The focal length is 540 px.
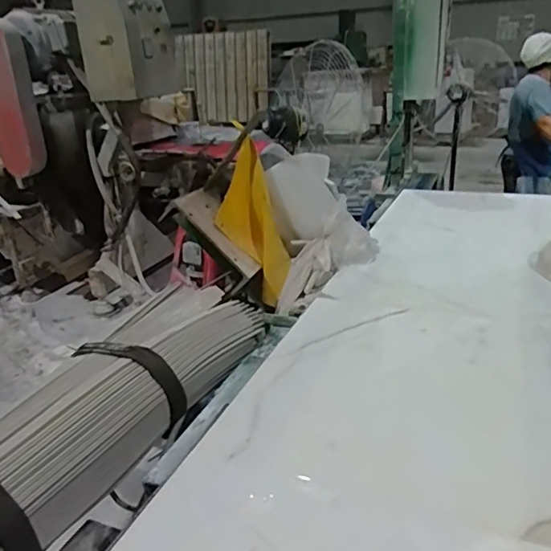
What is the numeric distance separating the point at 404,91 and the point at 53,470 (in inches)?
86.88

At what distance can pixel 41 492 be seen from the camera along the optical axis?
2.952ft

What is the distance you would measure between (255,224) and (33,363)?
1.52 meters

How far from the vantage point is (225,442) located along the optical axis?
0.84m

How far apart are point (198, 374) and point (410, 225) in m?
0.99

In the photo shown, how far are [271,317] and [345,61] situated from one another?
1.60 metres

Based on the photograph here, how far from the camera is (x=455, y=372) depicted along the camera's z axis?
1.03 meters

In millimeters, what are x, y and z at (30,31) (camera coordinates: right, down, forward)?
(-1139, -1136, 2495)

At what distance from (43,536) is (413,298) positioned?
3.036ft

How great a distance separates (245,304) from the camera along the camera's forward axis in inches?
53.16

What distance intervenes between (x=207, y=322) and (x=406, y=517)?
0.70m

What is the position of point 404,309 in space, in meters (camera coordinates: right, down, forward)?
(0.305, 0.081, 1.266)

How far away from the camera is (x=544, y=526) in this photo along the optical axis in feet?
2.20

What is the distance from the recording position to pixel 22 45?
2.52 metres

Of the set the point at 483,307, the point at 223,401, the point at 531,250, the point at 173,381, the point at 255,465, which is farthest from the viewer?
the point at 531,250

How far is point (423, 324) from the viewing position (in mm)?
1193

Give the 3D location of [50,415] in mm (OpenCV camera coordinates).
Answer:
(-416, 259, 990)

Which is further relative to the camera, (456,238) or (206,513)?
(456,238)

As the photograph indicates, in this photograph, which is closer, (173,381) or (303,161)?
(173,381)

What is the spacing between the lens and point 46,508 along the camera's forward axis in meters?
0.90

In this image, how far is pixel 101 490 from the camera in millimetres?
991

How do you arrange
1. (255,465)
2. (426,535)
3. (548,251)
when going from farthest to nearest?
(548,251)
(255,465)
(426,535)
